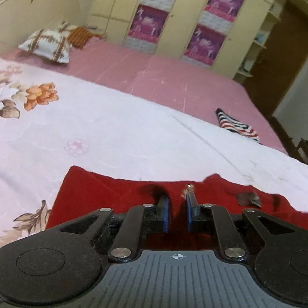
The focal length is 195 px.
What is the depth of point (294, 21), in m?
2.070
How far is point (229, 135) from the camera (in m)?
0.379
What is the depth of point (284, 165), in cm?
38.1
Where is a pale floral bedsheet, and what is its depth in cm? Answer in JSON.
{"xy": [116, 131], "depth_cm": 26.3}
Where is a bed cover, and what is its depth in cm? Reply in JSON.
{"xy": [100, 126], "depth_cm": 25.8}
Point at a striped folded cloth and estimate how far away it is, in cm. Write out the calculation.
Location: (238, 125)
Edges: (215, 115), (259, 140)
Apparent span = √((259 - 215)² + (140 - 115)²) = 51 px
Real span ≈ 26.5 cm
Depth = focal length × real span / apparent span = 195 × 26.5 / 51 = 101.3 cm
